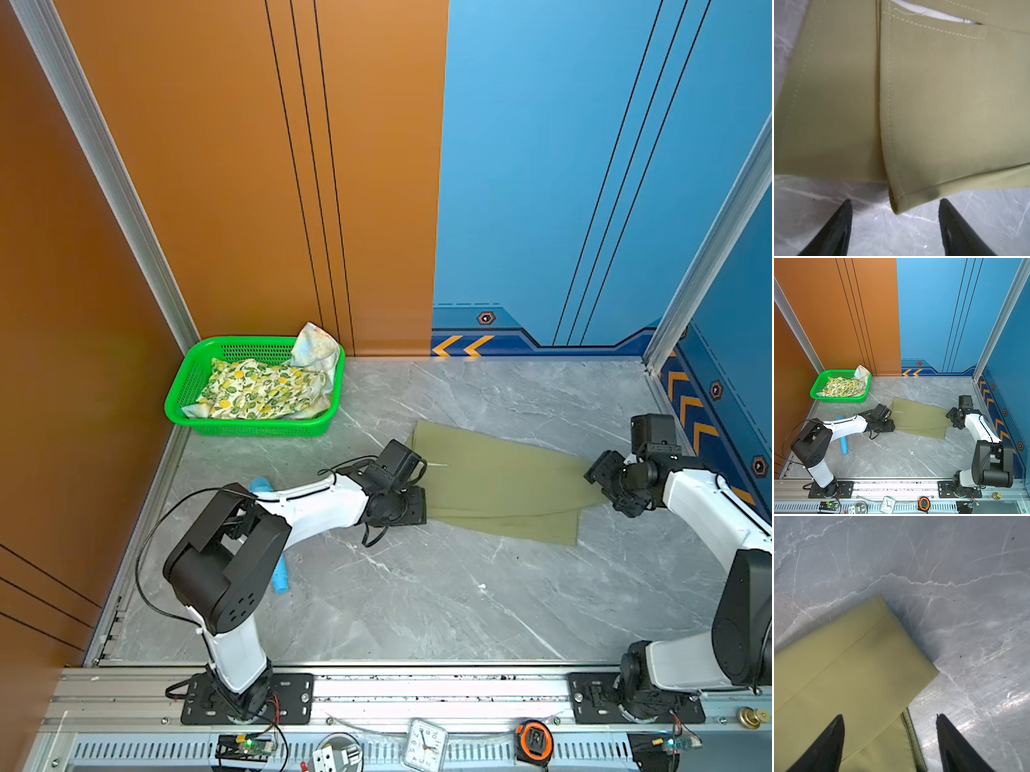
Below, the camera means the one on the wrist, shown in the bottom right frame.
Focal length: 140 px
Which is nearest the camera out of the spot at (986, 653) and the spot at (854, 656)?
The spot at (986, 653).

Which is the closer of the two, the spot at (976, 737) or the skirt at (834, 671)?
The spot at (976, 737).

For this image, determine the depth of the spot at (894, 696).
Approx. 16.8 cm.

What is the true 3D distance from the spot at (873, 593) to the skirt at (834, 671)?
Approx. 10.7 cm.

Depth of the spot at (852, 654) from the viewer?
Approx. 17.5 cm.

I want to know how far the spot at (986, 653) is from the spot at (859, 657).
Approx. 13.6 cm.

